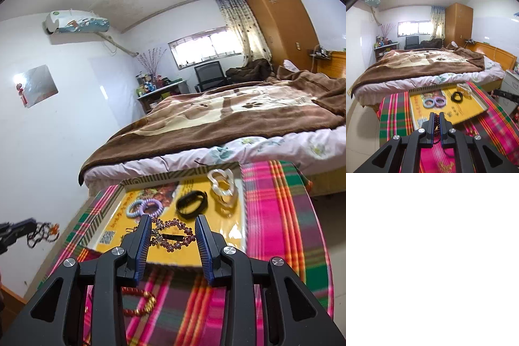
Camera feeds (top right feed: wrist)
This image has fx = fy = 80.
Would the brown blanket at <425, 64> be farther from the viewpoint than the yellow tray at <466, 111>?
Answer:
Yes
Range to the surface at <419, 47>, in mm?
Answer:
2366 mm
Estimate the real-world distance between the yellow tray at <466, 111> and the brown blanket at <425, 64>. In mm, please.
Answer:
733 mm
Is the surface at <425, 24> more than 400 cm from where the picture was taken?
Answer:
No
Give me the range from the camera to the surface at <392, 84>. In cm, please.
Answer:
56.8 cm
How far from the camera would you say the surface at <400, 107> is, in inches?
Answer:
13.2 in
